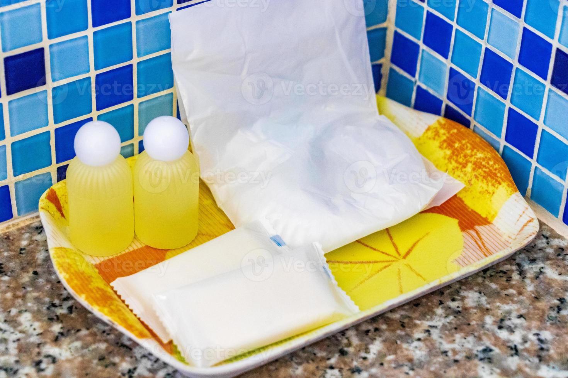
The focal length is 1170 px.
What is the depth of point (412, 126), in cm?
66.6
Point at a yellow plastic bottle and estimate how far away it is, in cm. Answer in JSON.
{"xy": [99, 192], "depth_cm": 56.7}
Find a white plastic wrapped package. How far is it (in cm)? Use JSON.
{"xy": [252, 306], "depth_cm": 53.0}
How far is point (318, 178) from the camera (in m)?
0.61
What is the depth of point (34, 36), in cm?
55.9
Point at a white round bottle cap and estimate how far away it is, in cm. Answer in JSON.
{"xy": [97, 143], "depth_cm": 54.4}
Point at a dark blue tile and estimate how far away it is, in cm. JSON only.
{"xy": [535, 53], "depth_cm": 59.3}
